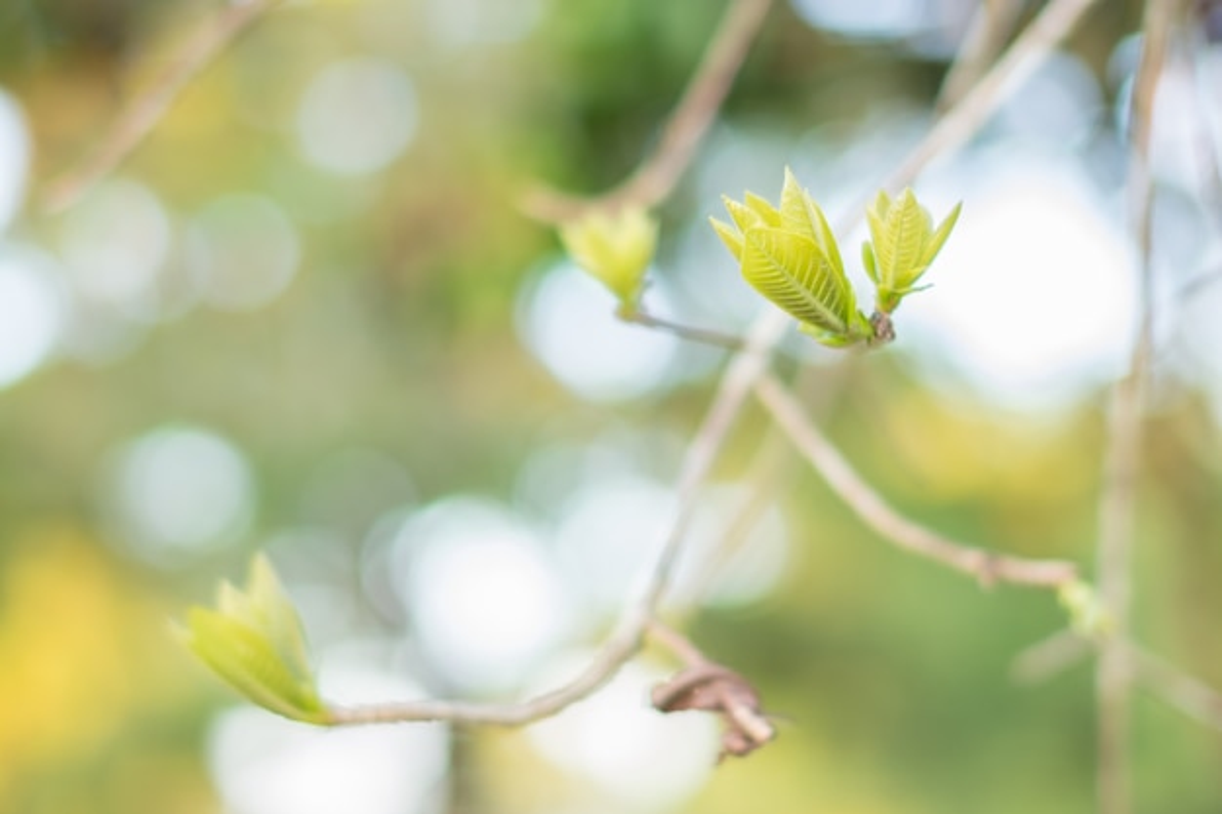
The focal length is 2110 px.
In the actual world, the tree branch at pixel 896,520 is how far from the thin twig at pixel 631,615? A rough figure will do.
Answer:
63 mm
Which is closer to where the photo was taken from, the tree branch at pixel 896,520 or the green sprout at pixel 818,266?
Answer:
The green sprout
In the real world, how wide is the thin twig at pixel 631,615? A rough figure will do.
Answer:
4 mm
